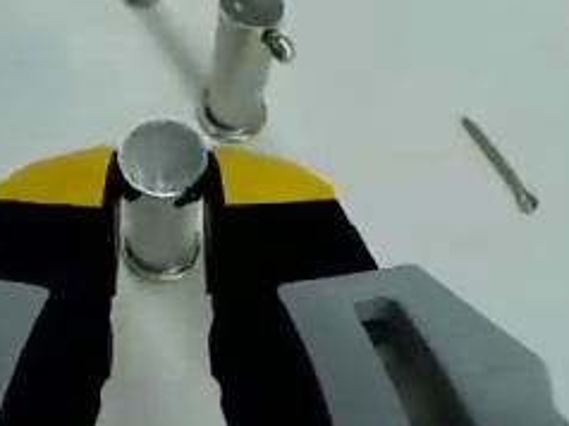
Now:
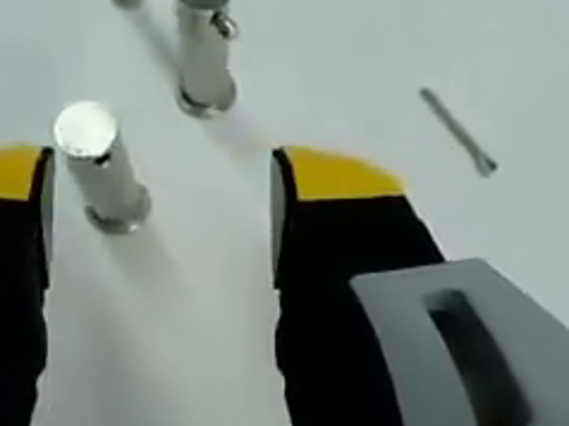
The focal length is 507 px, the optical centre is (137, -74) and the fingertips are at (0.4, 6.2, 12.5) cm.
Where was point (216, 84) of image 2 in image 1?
[247, 106]
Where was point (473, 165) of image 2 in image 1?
[515, 201]
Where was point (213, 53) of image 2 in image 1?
[254, 73]
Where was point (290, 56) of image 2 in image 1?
[326, 74]
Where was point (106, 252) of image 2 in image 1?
[144, 299]
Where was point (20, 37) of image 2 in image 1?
[18, 33]
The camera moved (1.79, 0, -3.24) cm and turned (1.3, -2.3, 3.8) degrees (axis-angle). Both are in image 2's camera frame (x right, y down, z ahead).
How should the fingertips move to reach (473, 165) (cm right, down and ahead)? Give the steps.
Match in image 1: (515, 201)
Lens distortion: too large to triangulate
Estimated depth ≈ 16.0 cm
Right of the camera ≈ 14.0 cm
Down from the camera ≈ 10.0 cm
Offset = (right, down, depth) - fingertips = (14.0, 10.0, 16.0) - (0.4, 6.2, 12.5) = (13.6, 3.8, 3.5) cm
Between the fingers? no
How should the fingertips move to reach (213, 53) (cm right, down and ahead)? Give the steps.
Match in image 1: (254, 73)
Lens distortion: small
With the camera's turn undone = (254, 73) rotated by (-1.3, 2.3, -3.8) degrees = (287, 78)
Shift in x = 287 - 213 = 74 px
Pixels from centre = 287 - 137 = 150 px
Depth = (focal length * move right - pixels from centre * move ahead) / shift = (507 * 1.79 - 150 * (-3.24)) / 74 = (907.53 - (-486)) / 74 = 1393.53 / 74 = 18.8 cm
Right of the camera ≈ 2.9 cm
Down from the camera ≈ 4.9 cm
Offset = (right, down, depth) - fingertips = (2.9, 4.9, 18.8) - (0.4, 6.2, 12.5) = (2.5, -1.3, 6.3) cm
Between the fingers? no
